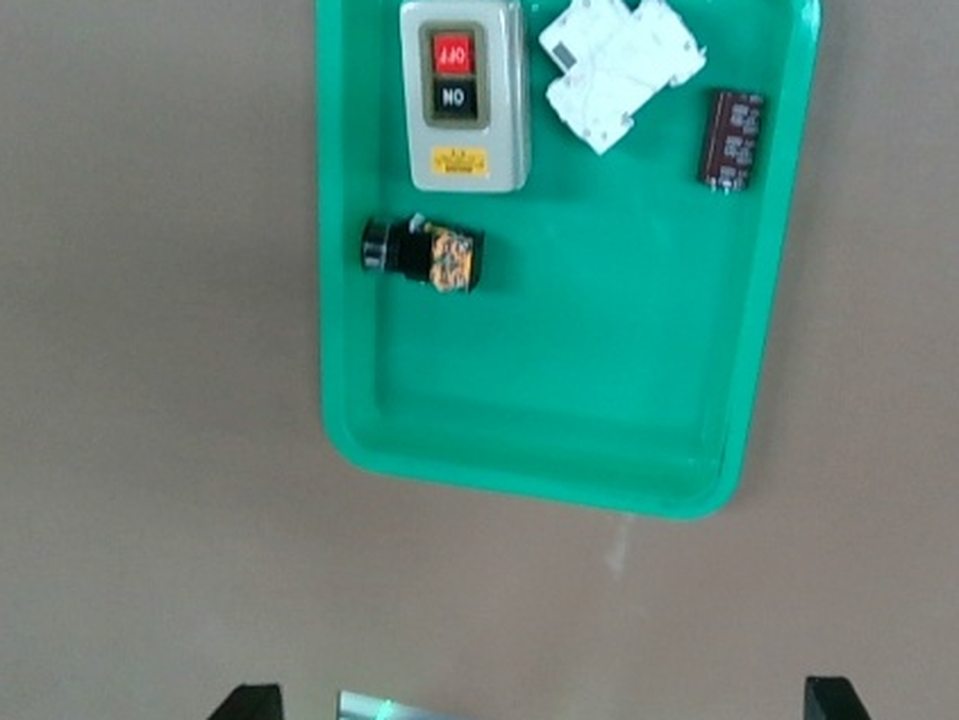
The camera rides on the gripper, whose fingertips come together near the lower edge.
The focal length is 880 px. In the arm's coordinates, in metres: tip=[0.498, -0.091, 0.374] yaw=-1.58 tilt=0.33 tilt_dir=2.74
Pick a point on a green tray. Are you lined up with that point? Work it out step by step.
Green tray: pixel (589, 378)
Where the gripper would land: (669, 220)
Offset right in the picture ≈ -0.049 m
Offset up in the picture ≈ -0.100 m
Picture right, in the arm's axes = (cos(yaw), sin(yaw)) = (cos(-1.58), sin(-1.58)) = (-0.009, -1.000)
Picture up, in the arm's axes = (-sin(yaw), cos(yaw)) = (1.000, -0.009)
Move = offset right × picture right + offset up × picture up = -0.049 × (-0.009, -1.000) + (-0.100) × (1.000, -0.009) = (-0.100, 0.050) m
New position = tip + move = (0.498, -0.091) + (-0.100, 0.050) = (0.398, -0.041) m
Distance to move = √((-0.100)² + 0.050²) = 0.112 m
Lined up (within 0.02 m)? 0.112 ≥ 0.02, so no
